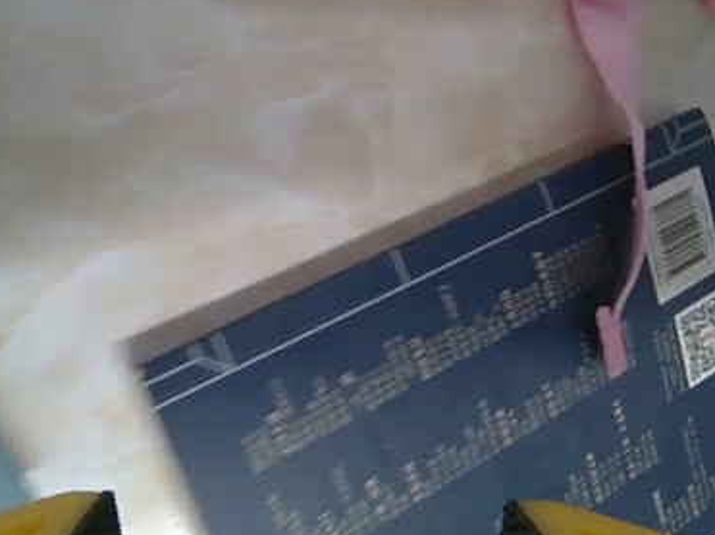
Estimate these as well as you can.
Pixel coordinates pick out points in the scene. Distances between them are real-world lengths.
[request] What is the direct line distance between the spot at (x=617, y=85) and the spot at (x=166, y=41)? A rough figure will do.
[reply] Approx. 13 cm
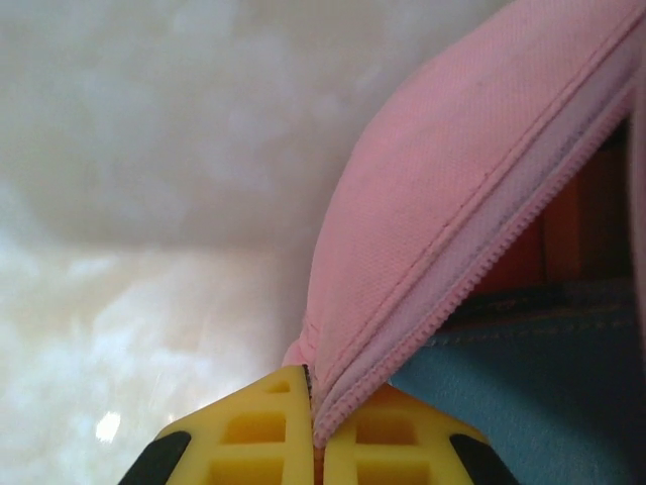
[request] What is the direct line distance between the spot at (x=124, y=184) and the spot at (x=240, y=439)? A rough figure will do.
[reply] Approx. 9 cm
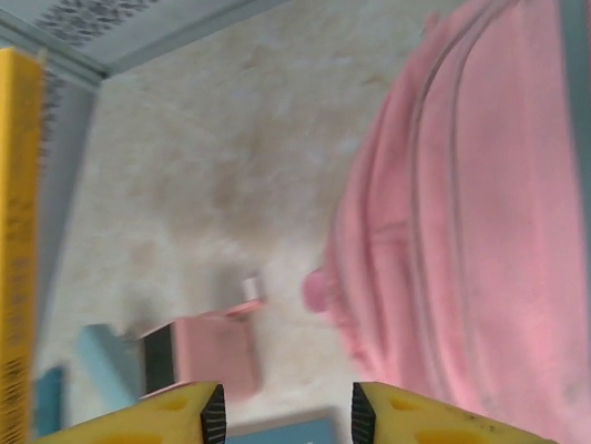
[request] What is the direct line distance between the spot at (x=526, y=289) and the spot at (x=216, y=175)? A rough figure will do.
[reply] Approx. 33 cm
